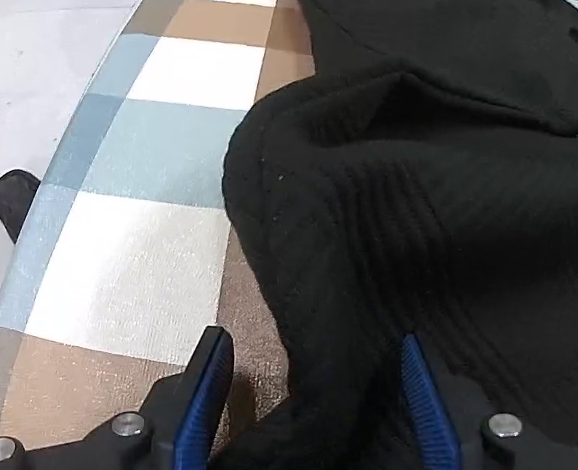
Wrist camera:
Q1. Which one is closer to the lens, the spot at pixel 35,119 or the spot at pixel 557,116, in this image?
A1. the spot at pixel 557,116

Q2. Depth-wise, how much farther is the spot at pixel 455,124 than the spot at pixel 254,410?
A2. 2.8 inches

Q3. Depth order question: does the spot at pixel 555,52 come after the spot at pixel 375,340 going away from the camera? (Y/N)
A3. Y

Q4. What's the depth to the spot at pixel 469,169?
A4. 6.2 inches

